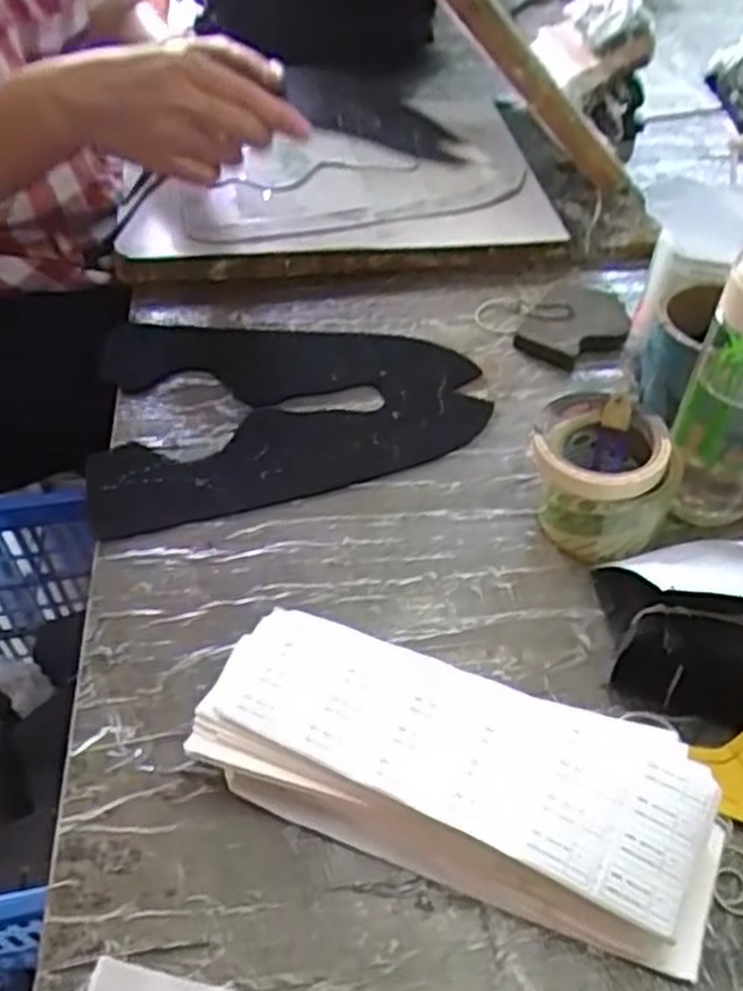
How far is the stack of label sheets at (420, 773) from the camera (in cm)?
45.4
